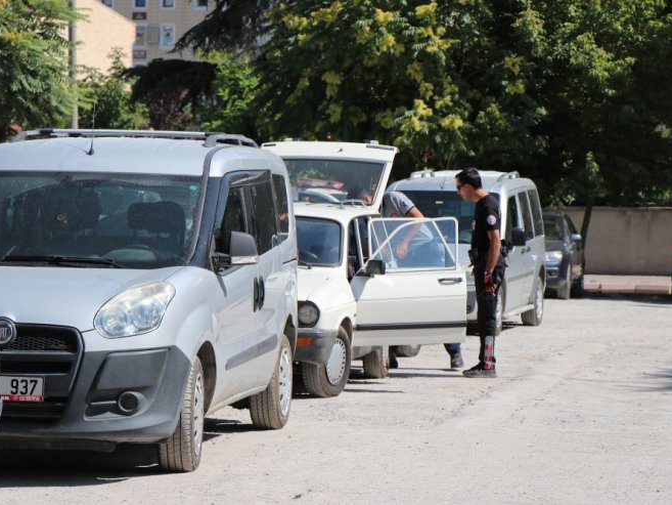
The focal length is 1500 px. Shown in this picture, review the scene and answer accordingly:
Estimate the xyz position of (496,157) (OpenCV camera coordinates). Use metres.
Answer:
(3.25, -1.92, 30.43)

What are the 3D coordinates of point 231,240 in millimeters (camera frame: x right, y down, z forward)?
(-607, -71, 8746)

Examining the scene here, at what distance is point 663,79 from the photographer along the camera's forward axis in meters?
31.2

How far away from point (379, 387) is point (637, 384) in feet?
8.25

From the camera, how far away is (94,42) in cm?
7216

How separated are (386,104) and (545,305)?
21.2 ft

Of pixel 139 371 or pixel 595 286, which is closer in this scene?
pixel 139 371

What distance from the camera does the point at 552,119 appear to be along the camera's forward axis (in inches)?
1266

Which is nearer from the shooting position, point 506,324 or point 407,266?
point 407,266

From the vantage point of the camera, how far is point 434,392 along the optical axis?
13007mm

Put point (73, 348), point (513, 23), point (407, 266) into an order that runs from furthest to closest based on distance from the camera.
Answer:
1. point (513, 23)
2. point (407, 266)
3. point (73, 348)

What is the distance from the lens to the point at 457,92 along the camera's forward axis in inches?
1175

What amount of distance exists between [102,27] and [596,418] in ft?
212

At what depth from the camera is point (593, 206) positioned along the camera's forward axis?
1592 inches

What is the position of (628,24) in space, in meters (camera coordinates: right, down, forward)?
(6.02, -4.69, 30.97)

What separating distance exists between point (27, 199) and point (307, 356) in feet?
11.5

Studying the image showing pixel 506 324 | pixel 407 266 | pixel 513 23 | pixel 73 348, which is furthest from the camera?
pixel 513 23

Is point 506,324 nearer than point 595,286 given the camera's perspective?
Yes

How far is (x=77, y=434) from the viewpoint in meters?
7.83

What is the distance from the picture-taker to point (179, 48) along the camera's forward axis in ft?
122

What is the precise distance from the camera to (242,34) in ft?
119

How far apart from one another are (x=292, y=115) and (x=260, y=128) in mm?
1634

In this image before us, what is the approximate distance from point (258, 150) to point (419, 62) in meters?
18.8
